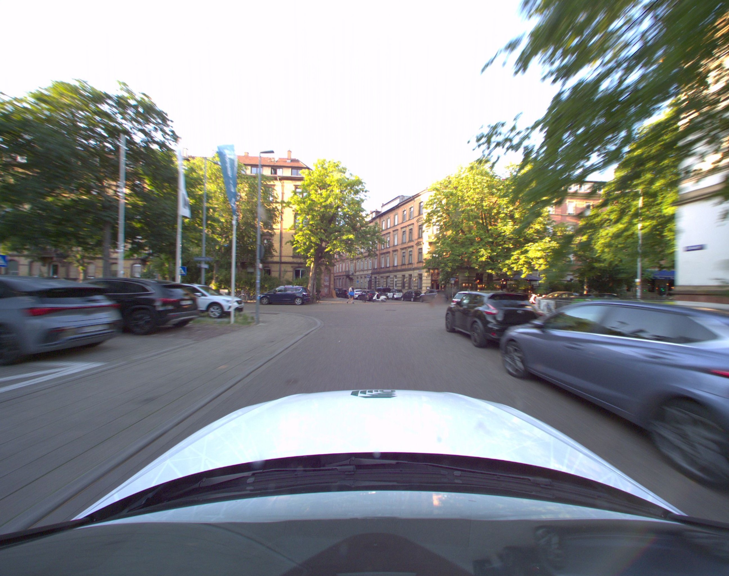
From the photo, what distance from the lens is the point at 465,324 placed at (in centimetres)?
834

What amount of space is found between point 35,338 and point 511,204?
827 centimetres

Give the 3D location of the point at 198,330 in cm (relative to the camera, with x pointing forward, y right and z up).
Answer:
(891, -559, -142)

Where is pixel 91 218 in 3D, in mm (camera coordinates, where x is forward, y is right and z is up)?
(13417, -13685, 3275)

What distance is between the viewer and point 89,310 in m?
5.55

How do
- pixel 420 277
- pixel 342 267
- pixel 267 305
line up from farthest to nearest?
pixel 342 267
pixel 420 277
pixel 267 305

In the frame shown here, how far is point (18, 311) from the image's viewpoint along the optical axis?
4815 mm

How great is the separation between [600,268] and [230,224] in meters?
33.8

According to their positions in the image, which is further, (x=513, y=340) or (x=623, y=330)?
(x=513, y=340)

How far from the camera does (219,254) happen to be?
92.5ft

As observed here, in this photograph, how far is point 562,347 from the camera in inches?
146

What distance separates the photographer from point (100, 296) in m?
5.91

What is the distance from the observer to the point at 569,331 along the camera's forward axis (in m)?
3.69

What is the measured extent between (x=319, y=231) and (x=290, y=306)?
6637 mm

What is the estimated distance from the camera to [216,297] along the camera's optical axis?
1226cm

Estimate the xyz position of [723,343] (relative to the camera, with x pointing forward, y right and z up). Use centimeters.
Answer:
(221, 287, -46)

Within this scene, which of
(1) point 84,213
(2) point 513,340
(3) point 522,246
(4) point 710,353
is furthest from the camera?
(3) point 522,246

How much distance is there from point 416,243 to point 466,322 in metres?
33.2

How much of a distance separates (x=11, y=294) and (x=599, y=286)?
43.4m

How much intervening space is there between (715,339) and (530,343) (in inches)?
90.2

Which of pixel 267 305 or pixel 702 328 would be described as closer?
pixel 702 328

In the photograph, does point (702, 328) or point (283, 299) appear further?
point (283, 299)

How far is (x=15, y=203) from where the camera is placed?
32.7ft
